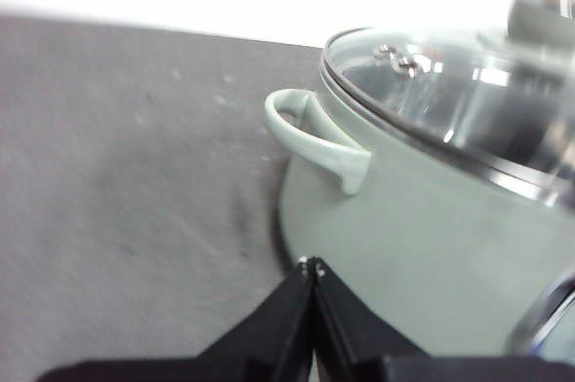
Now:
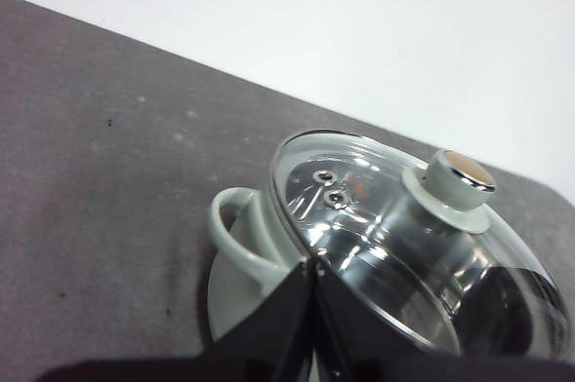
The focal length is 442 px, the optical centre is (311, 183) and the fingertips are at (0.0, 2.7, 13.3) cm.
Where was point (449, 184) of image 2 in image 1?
[542, 22]
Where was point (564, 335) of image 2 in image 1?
out of view
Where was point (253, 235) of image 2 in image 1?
[319, 128]
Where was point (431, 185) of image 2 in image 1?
[518, 32]
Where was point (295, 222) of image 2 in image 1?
[365, 98]
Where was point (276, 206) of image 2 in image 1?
[338, 91]
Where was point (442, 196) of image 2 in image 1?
[536, 39]
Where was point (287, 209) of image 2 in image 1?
[352, 87]
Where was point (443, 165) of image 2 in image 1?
out of view
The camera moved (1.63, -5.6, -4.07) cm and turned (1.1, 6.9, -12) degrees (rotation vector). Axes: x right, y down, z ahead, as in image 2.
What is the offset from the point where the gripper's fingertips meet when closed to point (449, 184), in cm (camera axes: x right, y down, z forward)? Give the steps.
Match in image 1: (542, 22)
Lens distortion: small
Corrected for the turn = (542, 22) rotated by (-1.1, -6.9, 12) degrees = (502, 83)
Disparity in y = 83 - 184 = -101 px
Pixels from centre = 83 - 183 = -100 px
Depth = (focal length · move down - pixels from centre · move ahead) / disparity = (442 · (-5.6) - (-100) · (-4.07)) / (-101) = (-2475.2 - 407) / (-101) = -2882.2 / (-101) = 28.5 cm
Right of the camera = (x - centre x) · depth / focal length = (449 - 311) · 28.5 / 442 = 8.9 cm
Down from the camera = (y - centre y) · depth / focal length = (184 - 183) · 28.5 / 442 = 0.1 cm
From the fingertips = (right, down, depth) - fingertips = (8.9, 0.1, 28.5) - (0.0, 2.7, 13.3) = (8.9, -2.6, 15.2) cm
Would closing now pinch that exact spot? no
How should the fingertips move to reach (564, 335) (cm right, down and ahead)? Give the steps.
Match in image 1: out of view, so can't triangulate
Estimated depth ≈ 30.5 cm
Right of the camera ≈ 17.3 cm
Down from the camera ≈ 10.4 cm
From the fingertips = (right, down, depth) - fingertips = (17.3, 10.4, 30.5) - (0.0, 2.7, 13.3) = (17.3, 7.7, 17.2) cm
Would closing now pinch that exact spot? no
